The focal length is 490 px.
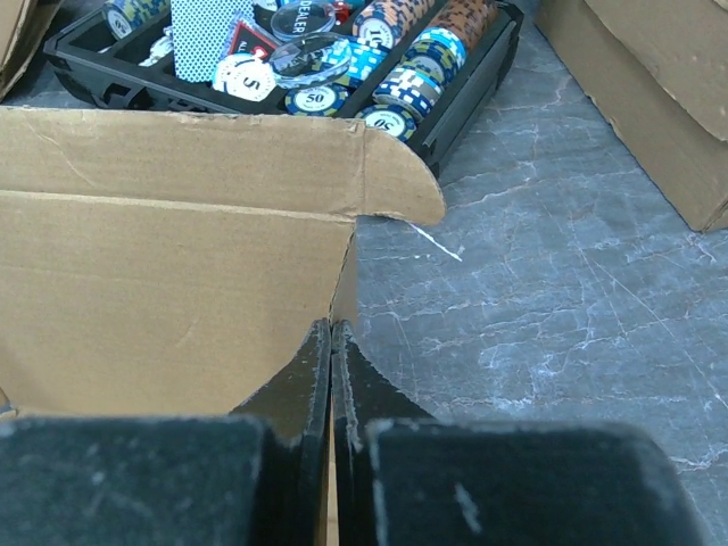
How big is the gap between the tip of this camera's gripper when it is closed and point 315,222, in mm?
33

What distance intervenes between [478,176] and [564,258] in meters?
0.085

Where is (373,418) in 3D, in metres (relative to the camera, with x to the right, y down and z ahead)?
(0.001, 0.023, 0.078)

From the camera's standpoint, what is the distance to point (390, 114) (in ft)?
1.043

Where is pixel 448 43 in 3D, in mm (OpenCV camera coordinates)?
(56, -153, 332)

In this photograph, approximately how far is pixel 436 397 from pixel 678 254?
0.178m

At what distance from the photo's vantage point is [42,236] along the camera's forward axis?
0.175 meters

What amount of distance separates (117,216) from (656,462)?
170 mm

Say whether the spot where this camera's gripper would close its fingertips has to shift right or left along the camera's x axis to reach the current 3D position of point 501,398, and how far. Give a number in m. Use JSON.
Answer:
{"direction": "right", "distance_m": 0.082}

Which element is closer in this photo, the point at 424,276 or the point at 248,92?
the point at 424,276

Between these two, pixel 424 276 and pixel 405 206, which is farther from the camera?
pixel 424 276

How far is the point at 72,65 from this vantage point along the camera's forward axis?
1.212 ft

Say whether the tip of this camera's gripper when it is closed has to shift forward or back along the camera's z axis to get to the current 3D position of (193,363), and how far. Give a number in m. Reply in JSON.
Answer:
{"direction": "forward", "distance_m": 0.052}

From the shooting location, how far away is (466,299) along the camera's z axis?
11.75 inches

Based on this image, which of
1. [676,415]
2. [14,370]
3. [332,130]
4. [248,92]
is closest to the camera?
[332,130]

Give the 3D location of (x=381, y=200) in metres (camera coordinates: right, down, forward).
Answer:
(0.005, -0.021, 0.143)

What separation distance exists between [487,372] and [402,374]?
46mm

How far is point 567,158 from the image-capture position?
36.0 cm

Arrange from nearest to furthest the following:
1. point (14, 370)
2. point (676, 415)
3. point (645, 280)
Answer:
point (14, 370) → point (676, 415) → point (645, 280)

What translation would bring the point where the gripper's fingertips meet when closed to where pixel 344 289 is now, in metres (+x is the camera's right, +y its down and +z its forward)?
(0.003, -0.012, 0.011)

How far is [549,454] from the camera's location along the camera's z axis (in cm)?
3.3

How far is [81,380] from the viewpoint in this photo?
22.2cm

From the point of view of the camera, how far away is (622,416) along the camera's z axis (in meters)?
0.256

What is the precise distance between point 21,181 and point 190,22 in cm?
26.1

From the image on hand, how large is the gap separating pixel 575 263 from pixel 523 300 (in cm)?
4.4

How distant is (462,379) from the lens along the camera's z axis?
0.887ft

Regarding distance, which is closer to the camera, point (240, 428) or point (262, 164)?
point (240, 428)
